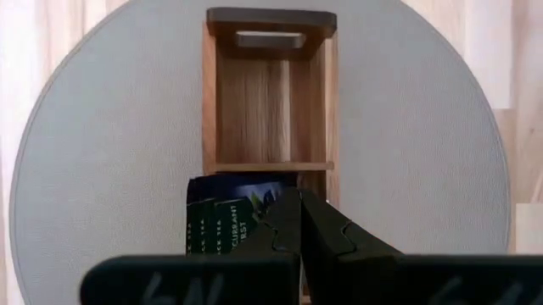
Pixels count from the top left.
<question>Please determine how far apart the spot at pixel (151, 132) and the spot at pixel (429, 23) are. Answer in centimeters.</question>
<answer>About 23.2 cm</answer>
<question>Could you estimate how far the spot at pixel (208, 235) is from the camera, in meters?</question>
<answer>About 0.133 m</answer>
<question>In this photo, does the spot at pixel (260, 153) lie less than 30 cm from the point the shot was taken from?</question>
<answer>Yes</answer>
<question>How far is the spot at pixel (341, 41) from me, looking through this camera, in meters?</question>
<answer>About 0.210 m</answer>
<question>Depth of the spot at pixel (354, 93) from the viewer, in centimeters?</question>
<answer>About 21.2 cm</answer>
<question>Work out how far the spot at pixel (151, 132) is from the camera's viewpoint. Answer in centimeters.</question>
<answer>About 19.9 cm</answer>
